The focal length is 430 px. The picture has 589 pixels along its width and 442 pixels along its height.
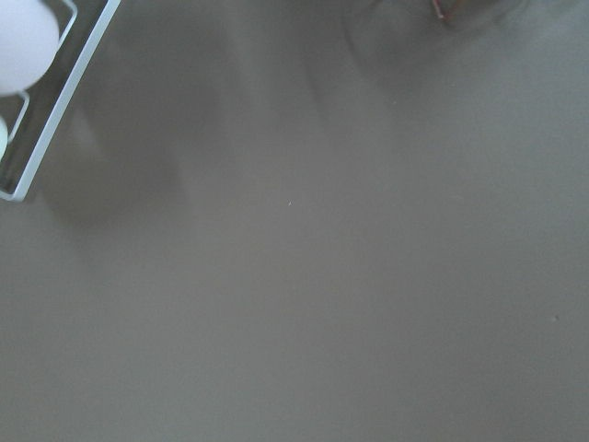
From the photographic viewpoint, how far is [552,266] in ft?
1.211

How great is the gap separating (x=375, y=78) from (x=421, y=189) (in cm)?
10.5

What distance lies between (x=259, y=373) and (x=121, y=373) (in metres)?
0.117

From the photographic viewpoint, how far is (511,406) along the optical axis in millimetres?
362

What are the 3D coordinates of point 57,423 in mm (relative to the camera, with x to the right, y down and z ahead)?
(-200, 168, 358)

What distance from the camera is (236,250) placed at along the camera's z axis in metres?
0.366

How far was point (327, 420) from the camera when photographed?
0.360 m

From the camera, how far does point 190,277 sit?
36.5cm

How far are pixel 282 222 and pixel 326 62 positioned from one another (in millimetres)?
146

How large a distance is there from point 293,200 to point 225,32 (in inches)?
6.26

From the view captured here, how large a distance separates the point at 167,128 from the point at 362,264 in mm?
205

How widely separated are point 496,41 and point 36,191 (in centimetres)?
42.3

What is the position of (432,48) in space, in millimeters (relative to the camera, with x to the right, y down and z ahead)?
(121, -154, 377)

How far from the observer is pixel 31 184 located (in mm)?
367

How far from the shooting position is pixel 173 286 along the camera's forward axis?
1.195ft

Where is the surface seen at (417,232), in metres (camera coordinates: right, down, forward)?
(0.105, 0.008, 0.368)

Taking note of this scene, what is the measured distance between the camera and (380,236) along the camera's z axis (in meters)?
0.368

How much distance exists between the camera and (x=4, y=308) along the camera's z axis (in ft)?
1.187
